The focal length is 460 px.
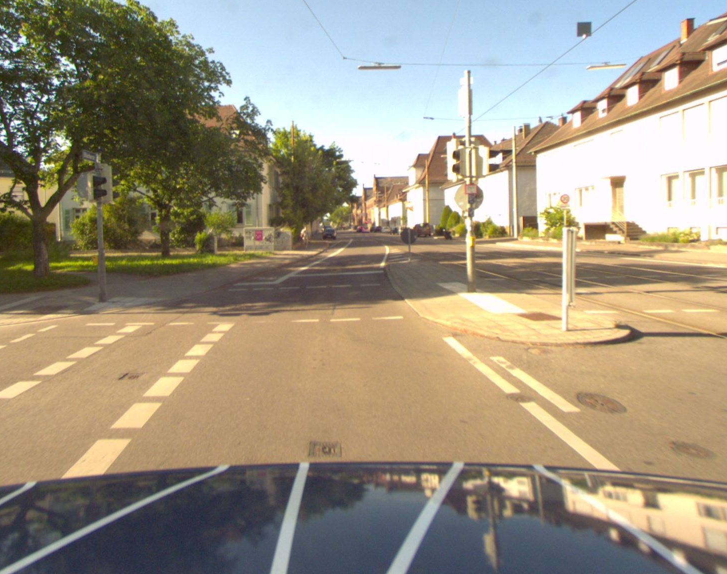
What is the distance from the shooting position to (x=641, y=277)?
44.9 ft

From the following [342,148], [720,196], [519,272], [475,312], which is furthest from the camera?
[342,148]

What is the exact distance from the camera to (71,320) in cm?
843

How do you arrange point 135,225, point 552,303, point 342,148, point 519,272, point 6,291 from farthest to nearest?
point 342,148 → point 135,225 → point 519,272 → point 6,291 → point 552,303

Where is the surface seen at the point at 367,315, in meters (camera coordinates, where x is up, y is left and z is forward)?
(-0.50, 0.02, 8.66)

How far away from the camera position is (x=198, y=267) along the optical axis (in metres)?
16.7

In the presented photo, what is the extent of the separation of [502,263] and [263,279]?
929cm

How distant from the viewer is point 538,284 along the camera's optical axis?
12.5m

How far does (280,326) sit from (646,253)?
813 inches

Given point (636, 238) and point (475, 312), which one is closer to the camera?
point (475, 312)

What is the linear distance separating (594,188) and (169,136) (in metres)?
29.9

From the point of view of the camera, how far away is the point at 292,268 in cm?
1925

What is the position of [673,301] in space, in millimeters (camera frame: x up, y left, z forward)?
(-200, -5950, 9931)

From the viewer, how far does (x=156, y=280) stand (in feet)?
44.9

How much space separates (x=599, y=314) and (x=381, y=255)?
1613 cm

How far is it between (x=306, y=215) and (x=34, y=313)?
3004cm

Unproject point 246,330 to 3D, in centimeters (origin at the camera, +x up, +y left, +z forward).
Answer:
(-72, 202, 756)

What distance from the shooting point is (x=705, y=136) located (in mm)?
23535

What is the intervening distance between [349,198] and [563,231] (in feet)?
75.9

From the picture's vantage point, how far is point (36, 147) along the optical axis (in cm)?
1200

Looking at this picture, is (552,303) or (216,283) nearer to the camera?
(552,303)

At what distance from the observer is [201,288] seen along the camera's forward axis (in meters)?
12.5
